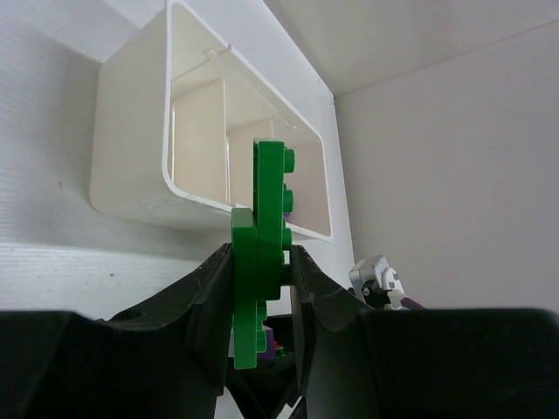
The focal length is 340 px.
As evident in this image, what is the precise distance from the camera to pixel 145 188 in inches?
8.09

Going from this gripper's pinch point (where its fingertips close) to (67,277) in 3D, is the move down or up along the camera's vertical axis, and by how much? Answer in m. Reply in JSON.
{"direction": "down", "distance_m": 0.025}

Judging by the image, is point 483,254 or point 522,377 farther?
point 483,254

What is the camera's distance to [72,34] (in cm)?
25.8

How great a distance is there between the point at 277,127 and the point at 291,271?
0.30 meters

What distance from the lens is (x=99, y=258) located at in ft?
0.81

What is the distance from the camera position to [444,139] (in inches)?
31.50

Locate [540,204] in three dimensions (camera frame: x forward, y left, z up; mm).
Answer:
(690, -529, 20)

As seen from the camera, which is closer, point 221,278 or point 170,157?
point 221,278

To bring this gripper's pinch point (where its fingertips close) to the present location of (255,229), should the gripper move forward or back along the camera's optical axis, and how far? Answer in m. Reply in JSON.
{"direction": "back", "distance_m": 0.019}

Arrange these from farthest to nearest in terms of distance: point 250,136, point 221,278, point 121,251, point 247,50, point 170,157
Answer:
point 247,50 > point 250,136 > point 170,157 > point 121,251 > point 221,278

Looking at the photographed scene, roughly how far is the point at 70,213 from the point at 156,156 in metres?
0.09

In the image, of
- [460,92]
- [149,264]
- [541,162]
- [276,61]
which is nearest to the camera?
[149,264]

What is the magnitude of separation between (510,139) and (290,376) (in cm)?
73.6

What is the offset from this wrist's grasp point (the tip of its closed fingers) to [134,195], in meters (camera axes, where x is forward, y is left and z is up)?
(0.065, 0.086, 0.028)

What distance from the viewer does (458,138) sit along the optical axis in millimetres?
785

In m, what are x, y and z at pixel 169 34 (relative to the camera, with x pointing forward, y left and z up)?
(0.215, 0.071, 0.115)

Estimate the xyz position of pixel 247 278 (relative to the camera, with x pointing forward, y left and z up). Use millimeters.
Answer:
(134, 13, -25)

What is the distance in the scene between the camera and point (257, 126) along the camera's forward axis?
385mm

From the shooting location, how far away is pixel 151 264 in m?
0.28

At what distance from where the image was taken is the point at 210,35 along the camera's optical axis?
0.26m

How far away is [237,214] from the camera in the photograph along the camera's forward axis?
146 millimetres

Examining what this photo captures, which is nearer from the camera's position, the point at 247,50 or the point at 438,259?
the point at 247,50

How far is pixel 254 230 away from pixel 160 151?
0.319 ft

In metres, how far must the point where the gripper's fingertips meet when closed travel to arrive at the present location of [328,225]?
0.27

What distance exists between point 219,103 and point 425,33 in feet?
2.09

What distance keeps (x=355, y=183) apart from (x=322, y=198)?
488 millimetres
